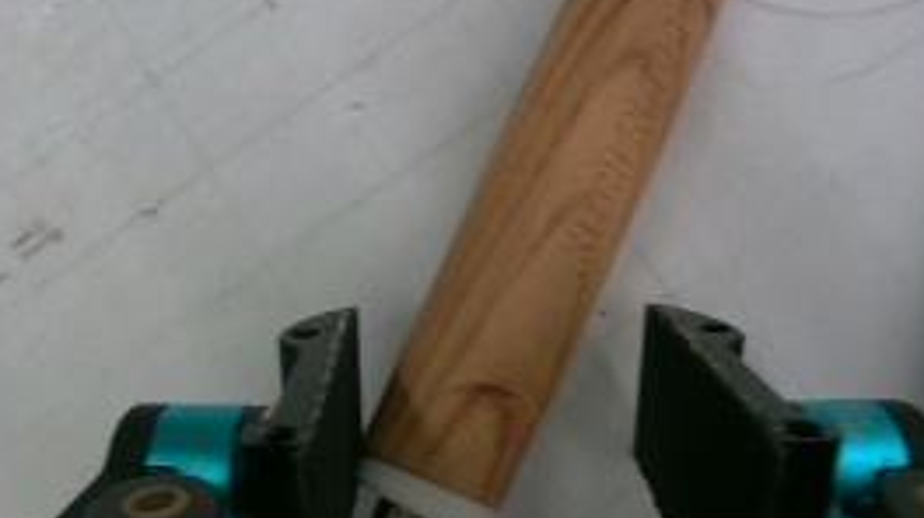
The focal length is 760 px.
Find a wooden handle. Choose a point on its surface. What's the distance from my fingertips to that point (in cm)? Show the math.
Where the fingertips would meet: at (482, 383), depth: about 11.2 cm
Wooden handle: at (540, 236), depth: about 9.1 cm
Forward = object depth - fingertip depth = 9.1 - 11.2 = -2.1 cm
Right of the fingertips: about 0.5 cm
Down from the fingertips: about -1.9 cm
Total distance = sqrt(forward^2 + right^2 + down^2) = sqrt((-2.1)^2 + 0.5^2 + (-1.9)^2) = 2.9 cm
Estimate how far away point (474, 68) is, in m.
0.117
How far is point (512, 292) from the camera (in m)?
0.091
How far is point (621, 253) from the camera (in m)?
0.109
